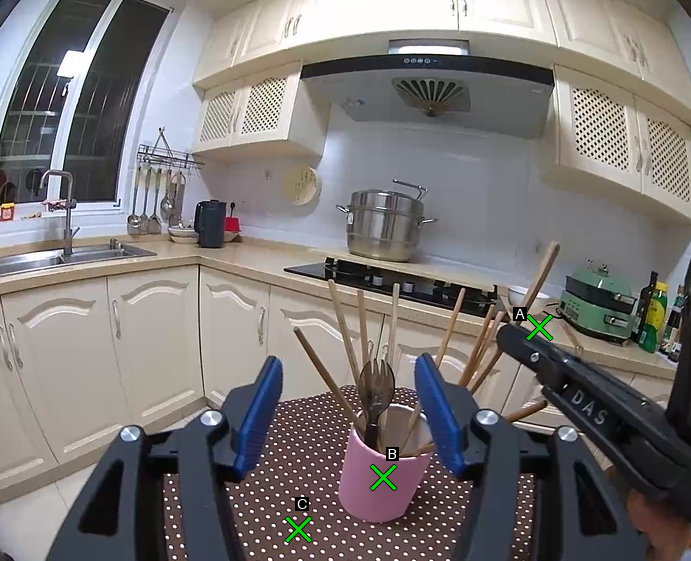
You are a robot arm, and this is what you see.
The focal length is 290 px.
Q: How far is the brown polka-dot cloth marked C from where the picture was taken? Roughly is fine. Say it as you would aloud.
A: twenty centimetres
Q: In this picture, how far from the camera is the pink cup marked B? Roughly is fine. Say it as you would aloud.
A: twenty centimetres
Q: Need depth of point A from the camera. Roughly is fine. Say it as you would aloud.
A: seventy-one centimetres
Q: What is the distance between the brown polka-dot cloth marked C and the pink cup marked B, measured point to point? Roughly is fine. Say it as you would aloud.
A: eleven centimetres
